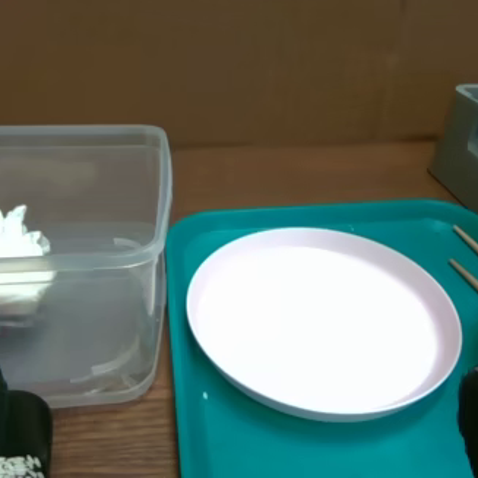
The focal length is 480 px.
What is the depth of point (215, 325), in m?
0.326
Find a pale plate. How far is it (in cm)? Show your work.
Pixel: (326, 325)
Edge pixels: (187, 298), (459, 352)
Apparent size = √((459 - 187)² + (352 - 298)²) = 277 px
Physical size ≈ 18.2 cm
Distance from the camera = focal length × physical size / apparent size = 480 × 18.2 / 277 = 31.5 cm
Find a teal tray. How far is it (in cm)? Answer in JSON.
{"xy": [241, 440], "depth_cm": 26.3}
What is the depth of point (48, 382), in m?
0.270
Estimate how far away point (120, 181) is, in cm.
39.5
